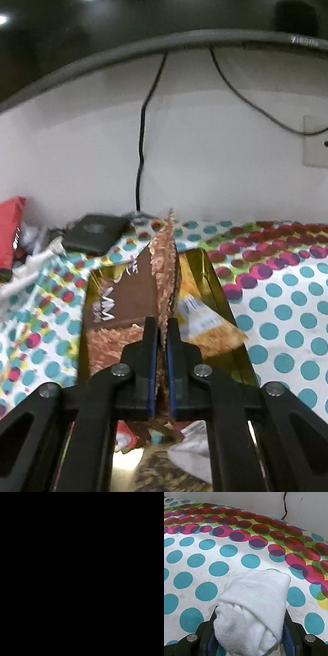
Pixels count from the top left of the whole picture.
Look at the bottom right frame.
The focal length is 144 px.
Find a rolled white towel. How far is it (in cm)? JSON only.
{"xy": [253, 612], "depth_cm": 8.6}
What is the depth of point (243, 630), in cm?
8.3
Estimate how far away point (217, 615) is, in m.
0.092
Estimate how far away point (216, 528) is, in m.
0.223
